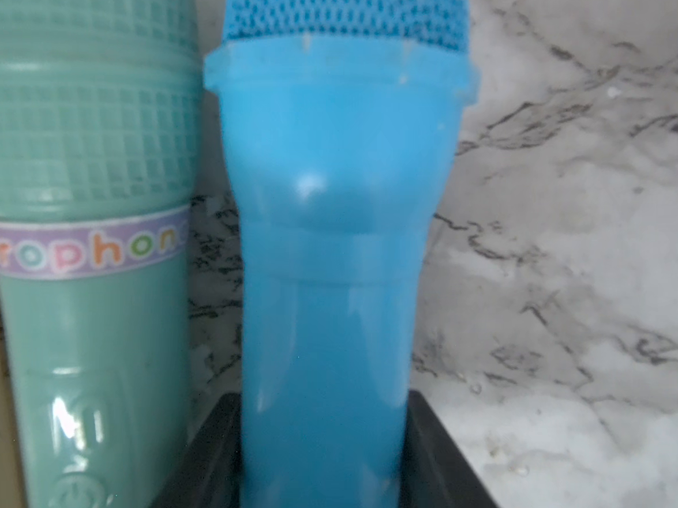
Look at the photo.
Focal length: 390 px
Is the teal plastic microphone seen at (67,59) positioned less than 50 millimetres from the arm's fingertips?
no
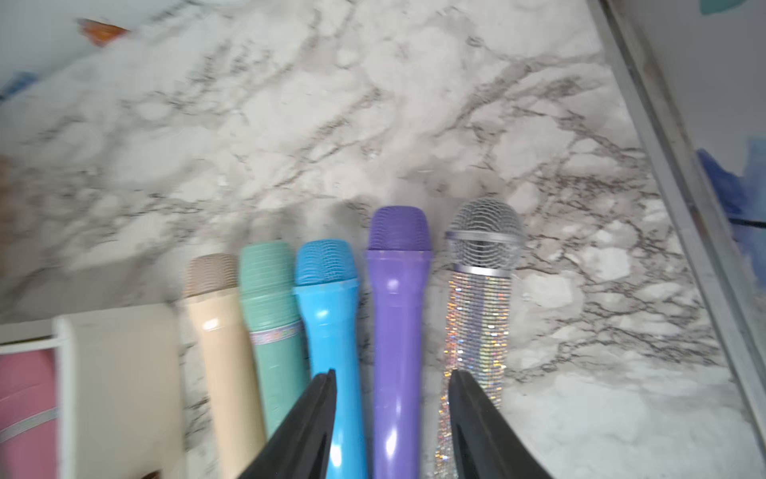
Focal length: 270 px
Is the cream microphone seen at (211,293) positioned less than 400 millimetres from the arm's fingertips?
yes
